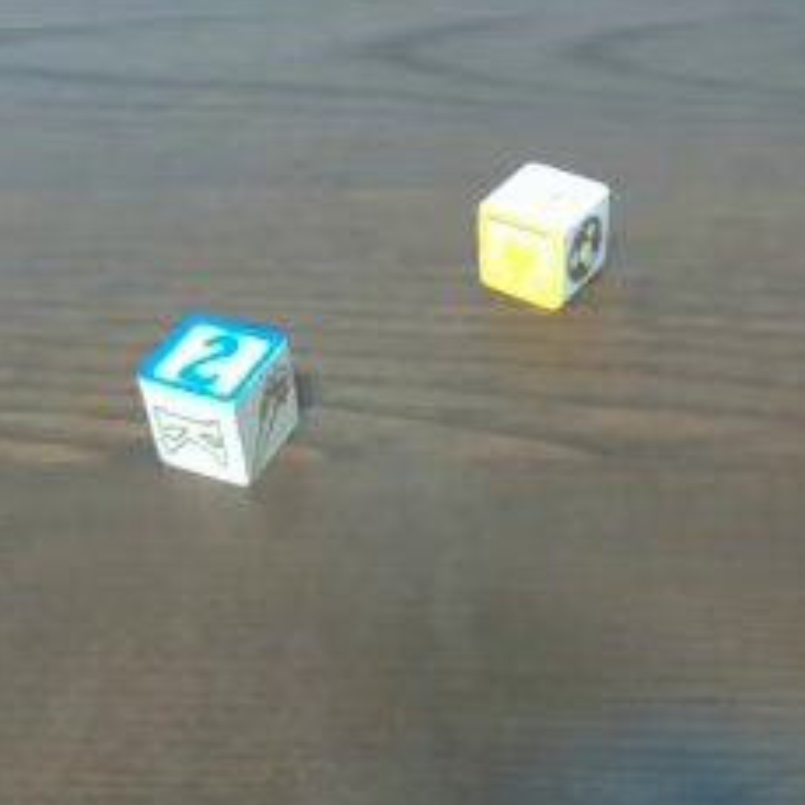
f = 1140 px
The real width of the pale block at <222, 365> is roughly 4.4 cm.
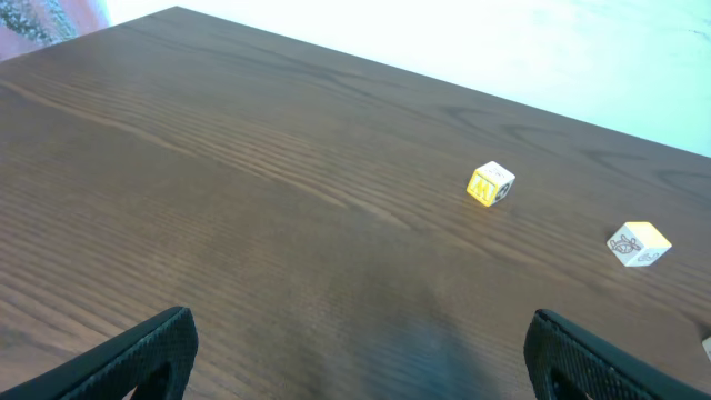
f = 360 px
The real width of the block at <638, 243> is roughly 4.2 cm.
